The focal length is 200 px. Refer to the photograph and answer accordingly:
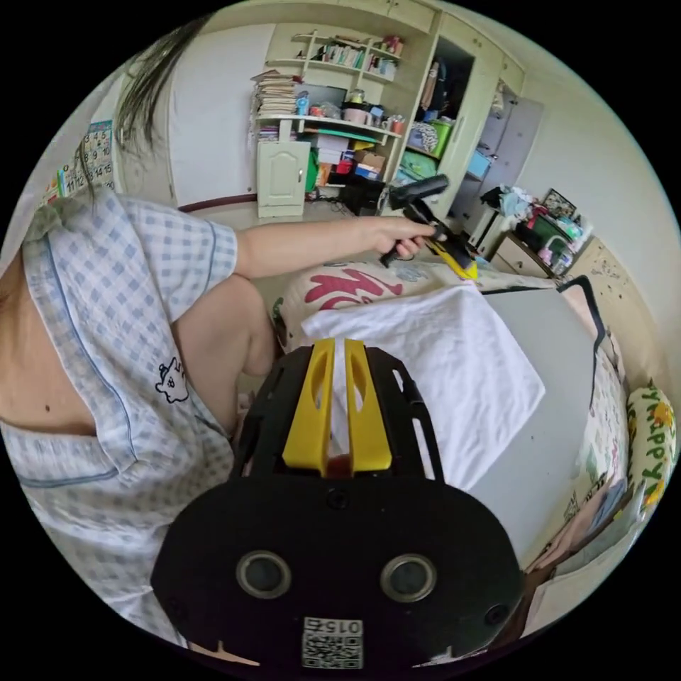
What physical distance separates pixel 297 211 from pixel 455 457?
6.968 feet

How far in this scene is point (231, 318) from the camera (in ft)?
0.852

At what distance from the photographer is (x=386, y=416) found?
73 millimetres

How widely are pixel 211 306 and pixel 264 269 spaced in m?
0.097

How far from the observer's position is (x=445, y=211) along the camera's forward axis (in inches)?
75.54

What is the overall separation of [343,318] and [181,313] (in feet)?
0.718

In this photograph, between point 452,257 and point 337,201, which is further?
point 337,201

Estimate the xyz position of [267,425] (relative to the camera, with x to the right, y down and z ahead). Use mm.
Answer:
(-28, 30, 69)

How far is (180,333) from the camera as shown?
0.672 ft

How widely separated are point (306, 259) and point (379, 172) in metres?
2.025

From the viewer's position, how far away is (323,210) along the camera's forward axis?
1.831 meters

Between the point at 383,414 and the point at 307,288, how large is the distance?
29.4cm

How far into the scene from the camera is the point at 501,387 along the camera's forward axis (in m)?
0.263

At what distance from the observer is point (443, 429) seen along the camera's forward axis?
21.1cm

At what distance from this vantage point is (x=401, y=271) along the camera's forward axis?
398 millimetres

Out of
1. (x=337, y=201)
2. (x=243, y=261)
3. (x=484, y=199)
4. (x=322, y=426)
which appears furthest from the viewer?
(x=337, y=201)

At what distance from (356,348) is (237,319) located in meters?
0.228

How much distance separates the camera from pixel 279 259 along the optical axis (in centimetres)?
27.3

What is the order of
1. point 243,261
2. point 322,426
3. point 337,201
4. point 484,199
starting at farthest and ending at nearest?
point 337,201
point 484,199
point 243,261
point 322,426

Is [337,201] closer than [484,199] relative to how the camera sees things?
No

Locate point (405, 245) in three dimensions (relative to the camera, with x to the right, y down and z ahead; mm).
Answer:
(114, -176, 317)

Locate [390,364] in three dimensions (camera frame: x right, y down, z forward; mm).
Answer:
(25, 9, 99)
